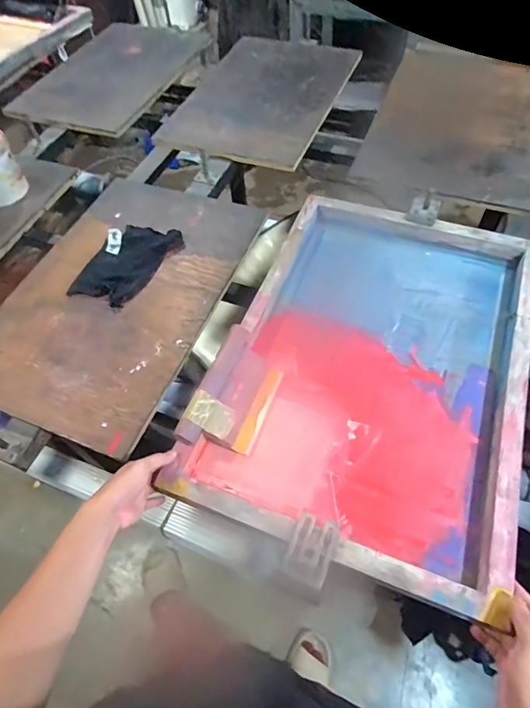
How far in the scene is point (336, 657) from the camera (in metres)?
1.27

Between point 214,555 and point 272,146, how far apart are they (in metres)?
1.25

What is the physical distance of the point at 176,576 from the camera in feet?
4.71

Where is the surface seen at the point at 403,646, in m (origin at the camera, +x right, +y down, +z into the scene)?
(0.394, 0.831, 1.236)

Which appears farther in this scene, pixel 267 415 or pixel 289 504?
pixel 267 415

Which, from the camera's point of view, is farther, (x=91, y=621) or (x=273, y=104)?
(x=91, y=621)

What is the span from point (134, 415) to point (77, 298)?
0.993 ft

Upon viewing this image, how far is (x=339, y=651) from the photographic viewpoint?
1.28m

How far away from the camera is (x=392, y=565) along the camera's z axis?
0.52m

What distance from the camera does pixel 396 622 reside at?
125.4 centimetres

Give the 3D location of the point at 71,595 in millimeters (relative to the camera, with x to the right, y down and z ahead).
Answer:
(-204, 255, 460)

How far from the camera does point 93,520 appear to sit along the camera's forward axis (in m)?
0.50

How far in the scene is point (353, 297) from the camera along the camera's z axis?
2.692 feet

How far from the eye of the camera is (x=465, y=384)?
0.69 metres

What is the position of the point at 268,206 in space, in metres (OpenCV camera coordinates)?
(0.018, -0.772, 2.281)

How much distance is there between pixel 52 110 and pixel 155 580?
5.193ft

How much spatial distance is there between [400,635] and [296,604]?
1.018ft

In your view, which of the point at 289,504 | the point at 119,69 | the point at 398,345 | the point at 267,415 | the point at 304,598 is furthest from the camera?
the point at 119,69

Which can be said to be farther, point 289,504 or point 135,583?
point 135,583

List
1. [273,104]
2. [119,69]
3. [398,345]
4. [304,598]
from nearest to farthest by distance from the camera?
[398,345], [273,104], [304,598], [119,69]

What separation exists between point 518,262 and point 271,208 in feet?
5.27

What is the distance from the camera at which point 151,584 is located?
4.675ft

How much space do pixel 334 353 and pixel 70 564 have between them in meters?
0.48
